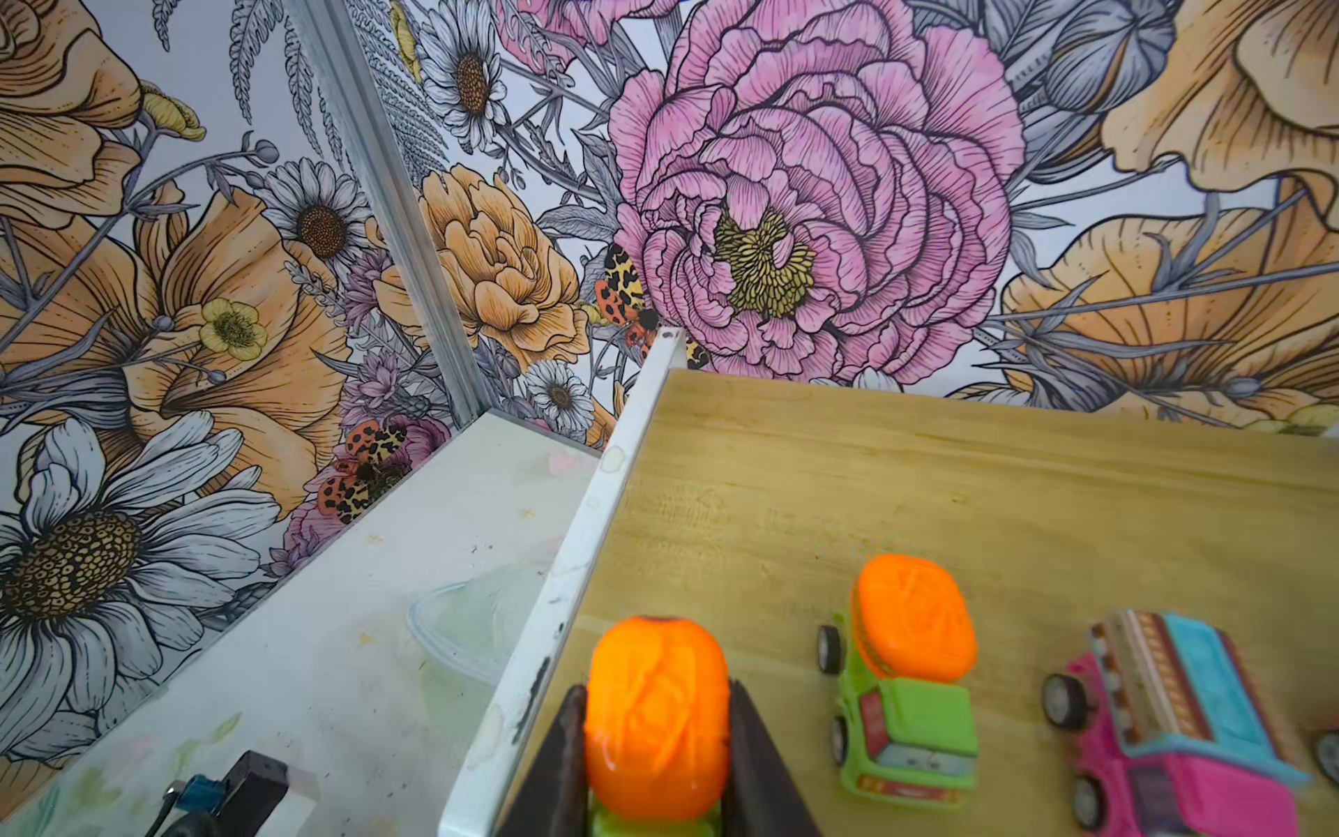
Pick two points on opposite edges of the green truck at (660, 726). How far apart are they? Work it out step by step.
Real size: about 2.3 cm
Endpoints: (583, 726), (729, 726)
Size in pixels = 729 - 583 = 146 px
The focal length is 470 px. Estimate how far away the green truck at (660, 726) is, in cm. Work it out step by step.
Distance from the camera = focal length * real size / size in pixels = 470 * 2.3 / 146 = 7.4 cm
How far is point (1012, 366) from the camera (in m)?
0.365
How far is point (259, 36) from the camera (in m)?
0.461
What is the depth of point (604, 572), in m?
0.170
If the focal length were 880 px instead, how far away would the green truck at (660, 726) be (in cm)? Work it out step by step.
Distance from the camera = focal length * real size / size in pixels = 880 * 2.3 / 146 = 13.9 cm
